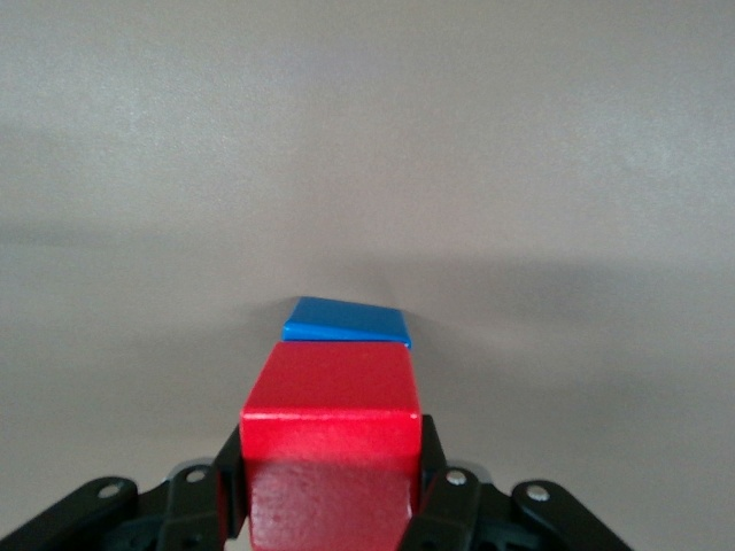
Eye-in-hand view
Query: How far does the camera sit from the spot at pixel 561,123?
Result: That's 203 mm.
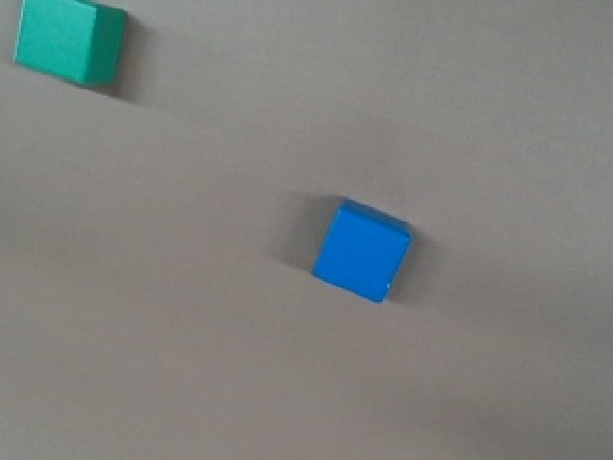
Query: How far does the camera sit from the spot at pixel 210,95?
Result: That's 510 mm.
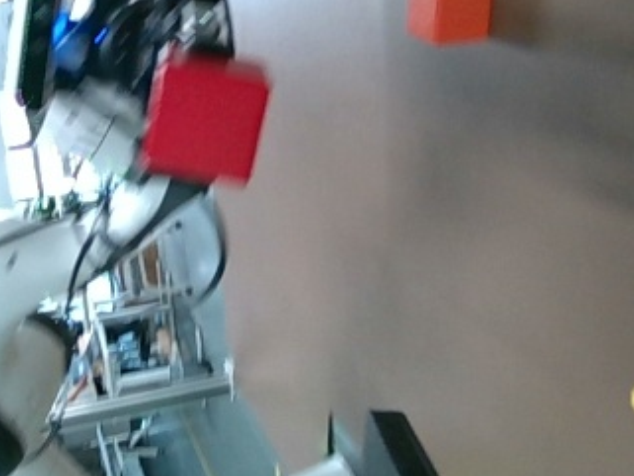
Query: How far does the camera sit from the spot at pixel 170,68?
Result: That's 385 mm.
